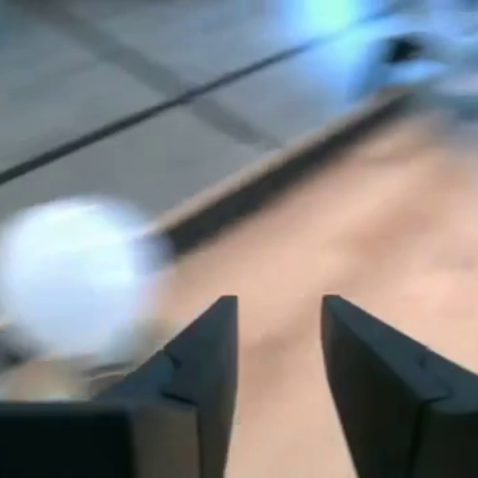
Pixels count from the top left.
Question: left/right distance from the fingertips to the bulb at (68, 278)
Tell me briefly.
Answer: Maybe 6.8 centimeters left.

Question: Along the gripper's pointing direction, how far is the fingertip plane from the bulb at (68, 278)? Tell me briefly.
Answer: That'd be 3.3 centimeters.

